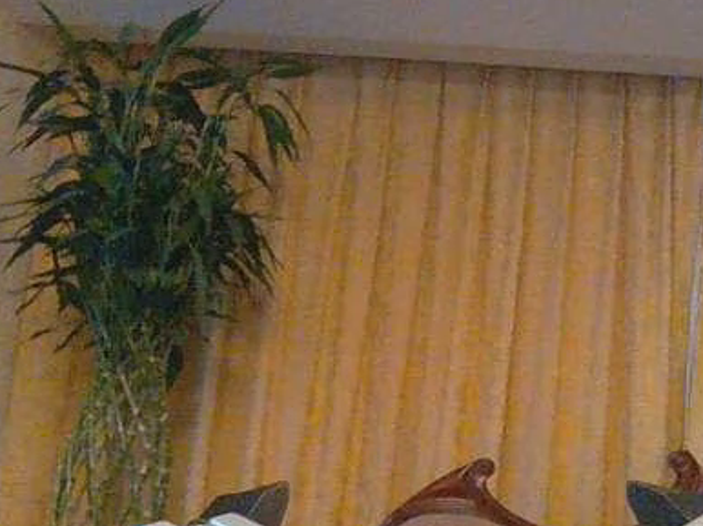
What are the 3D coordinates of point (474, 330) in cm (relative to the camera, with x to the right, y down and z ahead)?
(44.8, 24.5, 257.0)

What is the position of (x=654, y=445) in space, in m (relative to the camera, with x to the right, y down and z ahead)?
(1.055, 0.631, 2.357)

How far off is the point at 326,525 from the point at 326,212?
1.158 meters

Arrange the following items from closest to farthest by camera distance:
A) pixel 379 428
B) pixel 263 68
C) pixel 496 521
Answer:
pixel 496 521 → pixel 263 68 → pixel 379 428

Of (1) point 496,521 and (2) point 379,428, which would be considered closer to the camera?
(1) point 496,521

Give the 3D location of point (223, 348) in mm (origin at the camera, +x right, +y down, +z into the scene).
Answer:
(-474, 323, 2715)

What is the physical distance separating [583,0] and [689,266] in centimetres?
100.0

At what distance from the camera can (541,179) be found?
104.23 inches

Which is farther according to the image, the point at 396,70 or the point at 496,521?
the point at 396,70

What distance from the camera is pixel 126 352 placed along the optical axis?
204.0 centimetres

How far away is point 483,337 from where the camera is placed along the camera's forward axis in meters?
2.558

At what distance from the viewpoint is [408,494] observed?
2.474 meters

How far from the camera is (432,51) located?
105.10 inches

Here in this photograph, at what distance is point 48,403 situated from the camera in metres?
2.783

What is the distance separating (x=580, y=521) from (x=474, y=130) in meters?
1.488

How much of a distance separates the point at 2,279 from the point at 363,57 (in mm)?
1576

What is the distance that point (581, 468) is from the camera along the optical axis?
241.5 centimetres

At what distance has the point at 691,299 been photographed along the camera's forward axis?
8.048ft

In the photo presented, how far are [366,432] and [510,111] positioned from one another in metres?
1.316

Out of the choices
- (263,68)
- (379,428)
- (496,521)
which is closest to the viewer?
(496,521)

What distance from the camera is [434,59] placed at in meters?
2.715

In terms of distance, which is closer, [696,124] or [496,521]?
[496,521]

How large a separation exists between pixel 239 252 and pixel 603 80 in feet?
4.922
